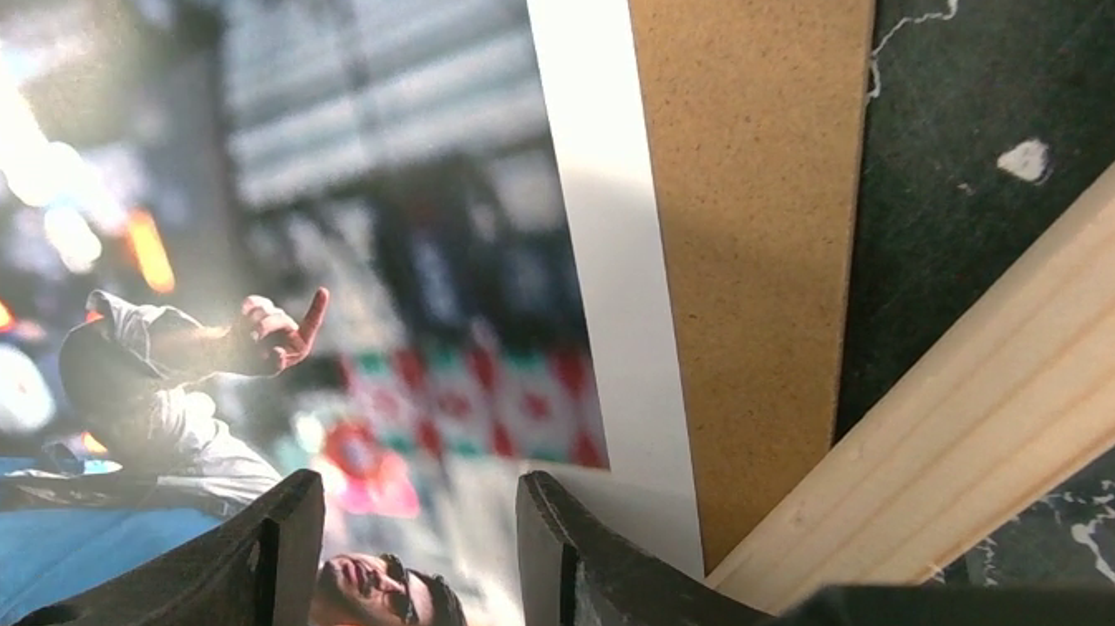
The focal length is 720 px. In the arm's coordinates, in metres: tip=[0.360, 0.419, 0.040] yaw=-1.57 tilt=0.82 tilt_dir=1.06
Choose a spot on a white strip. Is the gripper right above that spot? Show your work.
White strip: pixel (640, 393)
Spot straight below the gripper: (470, 450)
Gap right in the image ≈ 0.036 m
Gap up in the image ≈ 0.027 m
Image right, in the arm's axes = (cos(yaw), sin(yaw)) = (cos(-1.57), sin(-1.57)) = (0.001, -1.000)
Image up, in the arm's axes = (-sin(yaw), cos(yaw)) = (1.000, 0.001)
Move = gap right · image right + gap up · image up = 0.036 · (0.001, -1.000) + 0.027 · (1.000, 0.001) = (0.027, -0.036) m
Target = tip + move = (0.360, 0.419) + (0.027, -0.036) = (0.387, 0.383) m
Length of the move = √(0.027² + (-0.036)²) = 0.045 m
Lined up (within 0.02 m)? 0.045 ≥ 0.02, so no
